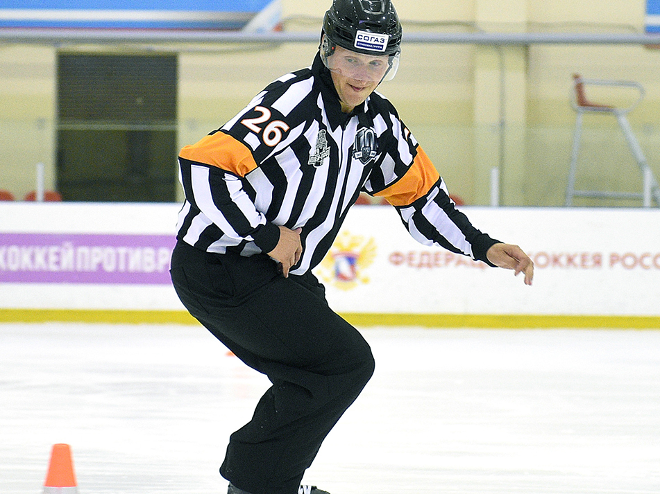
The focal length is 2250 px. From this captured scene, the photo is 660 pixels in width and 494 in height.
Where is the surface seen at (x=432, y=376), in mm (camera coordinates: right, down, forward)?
(543, 686, 11908)

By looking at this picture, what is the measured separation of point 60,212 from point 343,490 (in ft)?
40.2

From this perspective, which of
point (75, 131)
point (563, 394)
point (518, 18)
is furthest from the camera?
point (518, 18)

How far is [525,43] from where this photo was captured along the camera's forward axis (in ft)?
77.8

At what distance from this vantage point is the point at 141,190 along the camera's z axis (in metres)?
22.0

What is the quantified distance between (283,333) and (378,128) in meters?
0.58

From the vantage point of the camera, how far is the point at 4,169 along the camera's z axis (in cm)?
1947

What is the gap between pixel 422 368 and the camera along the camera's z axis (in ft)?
41.3

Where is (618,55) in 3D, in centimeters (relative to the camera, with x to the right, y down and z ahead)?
(309, -206, 2420)

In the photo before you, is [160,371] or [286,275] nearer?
[286,275]

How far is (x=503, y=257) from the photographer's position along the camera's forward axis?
518 centimetres

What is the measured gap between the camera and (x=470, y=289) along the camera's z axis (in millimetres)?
18142

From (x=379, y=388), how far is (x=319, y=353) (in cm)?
610

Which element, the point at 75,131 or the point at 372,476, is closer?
the point at 372,476

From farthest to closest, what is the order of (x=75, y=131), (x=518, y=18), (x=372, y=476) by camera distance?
(x=518, y=18)
(x=75, y=131)
(x=372, y=476)

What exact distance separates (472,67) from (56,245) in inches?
290

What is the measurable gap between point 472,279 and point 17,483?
12036 mm

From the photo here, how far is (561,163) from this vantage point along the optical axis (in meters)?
19.2

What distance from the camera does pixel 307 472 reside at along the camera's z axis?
6711 mm

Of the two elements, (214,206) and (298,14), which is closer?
(214,206)

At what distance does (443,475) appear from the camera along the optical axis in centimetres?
669

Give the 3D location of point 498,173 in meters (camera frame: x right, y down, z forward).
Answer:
(1.43, -0.62, 19.14)

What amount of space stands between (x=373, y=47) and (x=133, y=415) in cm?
442
